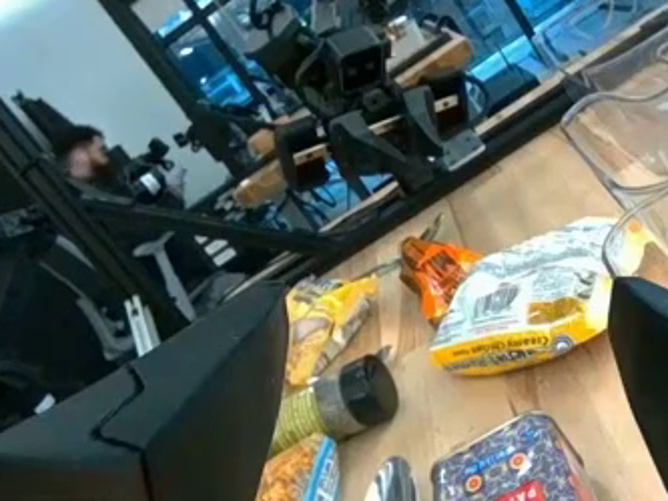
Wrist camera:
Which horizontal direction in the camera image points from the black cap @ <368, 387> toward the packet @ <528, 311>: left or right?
right
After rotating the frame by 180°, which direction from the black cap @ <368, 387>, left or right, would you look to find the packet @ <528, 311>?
left
